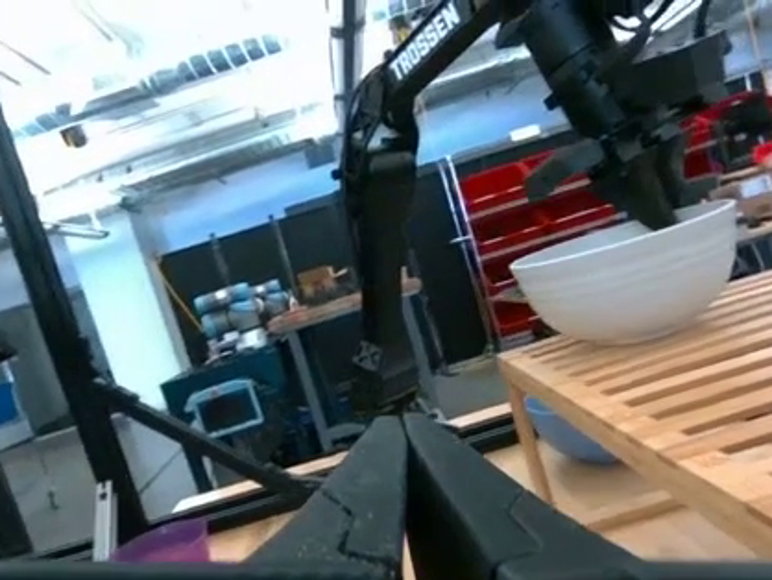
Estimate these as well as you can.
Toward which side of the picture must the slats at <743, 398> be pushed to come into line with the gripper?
left

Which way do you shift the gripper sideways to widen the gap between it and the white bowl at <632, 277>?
left

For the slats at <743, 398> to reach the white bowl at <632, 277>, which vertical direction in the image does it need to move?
up

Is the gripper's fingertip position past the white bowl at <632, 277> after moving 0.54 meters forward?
yes

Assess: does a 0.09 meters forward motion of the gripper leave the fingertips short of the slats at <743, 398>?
yes

